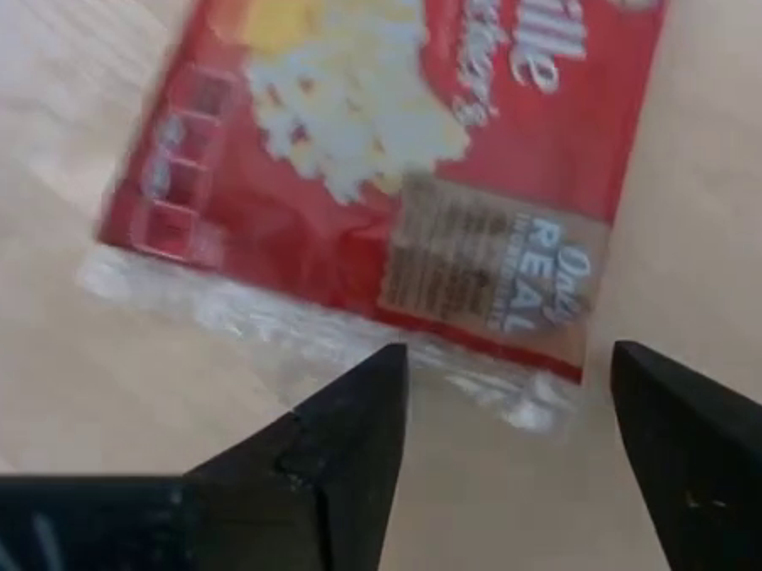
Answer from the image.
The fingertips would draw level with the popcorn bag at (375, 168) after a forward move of 1.0 cm.
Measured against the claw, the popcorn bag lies left.
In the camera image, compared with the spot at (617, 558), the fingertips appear higher.
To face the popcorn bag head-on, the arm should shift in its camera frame up.
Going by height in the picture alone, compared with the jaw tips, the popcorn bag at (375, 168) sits higher.
